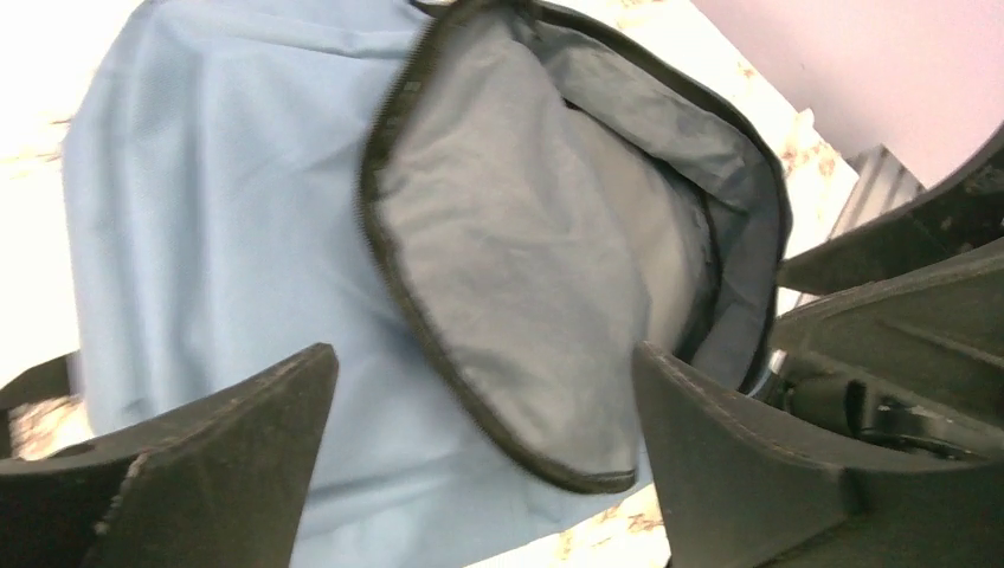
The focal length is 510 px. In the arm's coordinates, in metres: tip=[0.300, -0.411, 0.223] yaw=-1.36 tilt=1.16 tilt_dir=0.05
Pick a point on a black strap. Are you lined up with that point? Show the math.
Black strap: pixel (39, 385)
Where the gripper would land if lowered straight down: (414, 383)
Gap right in the image ≈ -0.187 m
Gap up in the image ≈ 0.001 m
Image right, in the arm's axes = (cos(yaw), sin(yaw)) = (cos(-1.36), sin(-1.36)) = (0.209, -0.978)
Image up, in the arm's axes = (-sin(yaw), cos(yaw)) = (0.978, 0.209)
Move = gap right × image right + gap up × image up = -0.187 × (0.209, -0.978) + 0.001 × (0.978, 0.209) = (-0.038, 0.183) m
Target = tip + move = (0.300, -0.411) + (-0.038, 0.183) = (0.262, -0.228) m
Length of the move = √((-0.038)² + 0.183²) = 0.187 m
Lined up (within 0.02 m)? 0.187 ≥ 0.02, so no
